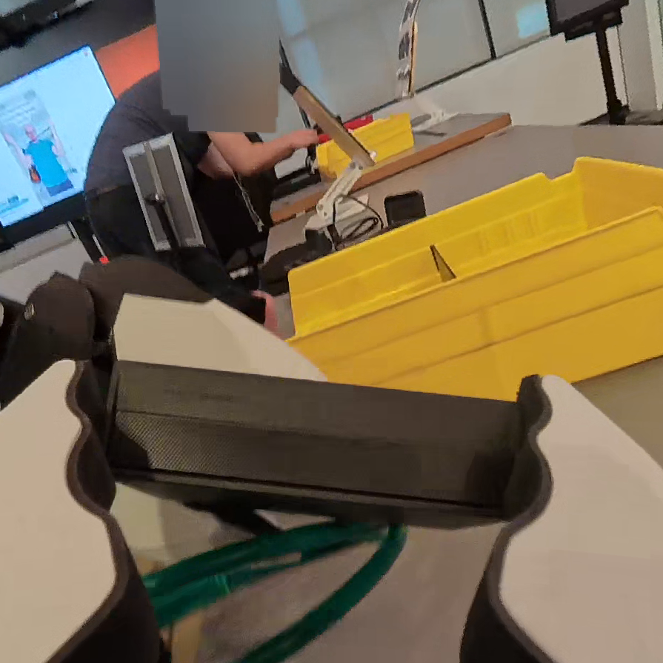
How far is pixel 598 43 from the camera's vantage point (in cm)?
183.9

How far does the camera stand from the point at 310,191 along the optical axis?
1.97 m

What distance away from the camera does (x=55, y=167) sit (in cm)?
359.2

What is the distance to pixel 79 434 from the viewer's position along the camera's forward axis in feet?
0.31

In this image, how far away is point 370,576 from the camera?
0.552ft

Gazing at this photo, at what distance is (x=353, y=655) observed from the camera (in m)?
0.26

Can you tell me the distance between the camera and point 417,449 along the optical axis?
0.390 feet

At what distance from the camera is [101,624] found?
0.208 feet

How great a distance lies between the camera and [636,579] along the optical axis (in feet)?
0.24
